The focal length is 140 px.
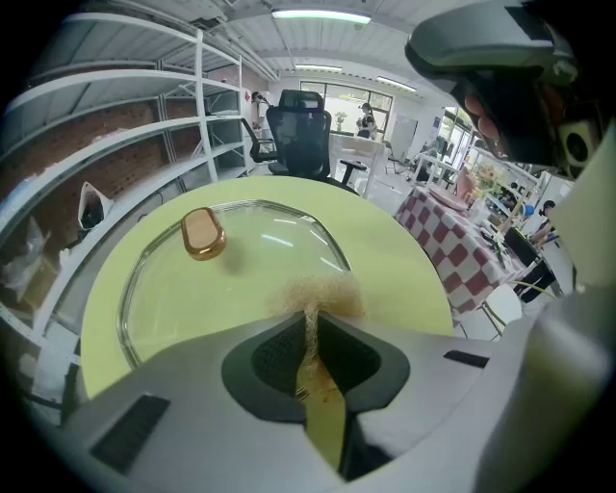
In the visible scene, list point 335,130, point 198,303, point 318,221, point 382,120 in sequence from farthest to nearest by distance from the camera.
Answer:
1. point 382,120
2. point 335,130
3. point 318,221
4. point 198,303

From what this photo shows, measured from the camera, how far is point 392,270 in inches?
7.31

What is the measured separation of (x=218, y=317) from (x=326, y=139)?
1321 mm

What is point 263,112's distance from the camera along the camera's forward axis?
274.8cm

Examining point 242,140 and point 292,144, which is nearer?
point 292,144

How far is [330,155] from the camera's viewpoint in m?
1.500

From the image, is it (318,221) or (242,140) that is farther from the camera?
(242,140)

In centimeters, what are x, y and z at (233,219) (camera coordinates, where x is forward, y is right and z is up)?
(24.1, -13.4, 4.1)

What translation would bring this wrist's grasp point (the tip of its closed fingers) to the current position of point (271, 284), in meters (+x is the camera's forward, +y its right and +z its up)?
(0.049, -0.050, 0.005)

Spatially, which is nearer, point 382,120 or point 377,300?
point 377,300

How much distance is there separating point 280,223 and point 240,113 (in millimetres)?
2643

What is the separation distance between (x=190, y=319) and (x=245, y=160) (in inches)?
108.89

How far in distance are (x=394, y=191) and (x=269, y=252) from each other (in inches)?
121.88

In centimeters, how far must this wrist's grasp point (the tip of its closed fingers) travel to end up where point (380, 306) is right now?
8.4

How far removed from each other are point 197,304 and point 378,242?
264 millimetres

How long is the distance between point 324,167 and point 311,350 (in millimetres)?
1304

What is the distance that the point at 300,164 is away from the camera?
108.6cm

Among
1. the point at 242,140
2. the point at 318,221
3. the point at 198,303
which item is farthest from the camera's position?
the point at 242,140

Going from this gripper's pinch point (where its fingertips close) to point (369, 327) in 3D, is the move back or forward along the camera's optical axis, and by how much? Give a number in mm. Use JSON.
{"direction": "back", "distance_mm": 36}

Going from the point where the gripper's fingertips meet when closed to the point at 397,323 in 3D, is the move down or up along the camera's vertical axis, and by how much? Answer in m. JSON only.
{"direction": "down", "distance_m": 0.035}

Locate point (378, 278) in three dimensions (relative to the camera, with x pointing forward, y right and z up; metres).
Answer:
(0.174, 0.090, -0.047)

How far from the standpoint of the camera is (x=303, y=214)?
246 mm

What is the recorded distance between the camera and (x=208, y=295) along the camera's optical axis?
141 mm

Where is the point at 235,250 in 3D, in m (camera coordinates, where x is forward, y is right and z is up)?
(0.190, -0.102, -0.012)

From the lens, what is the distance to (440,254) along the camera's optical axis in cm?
52.3

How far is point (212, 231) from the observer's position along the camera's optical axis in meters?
0.111

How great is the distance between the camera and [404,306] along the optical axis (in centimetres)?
14.6
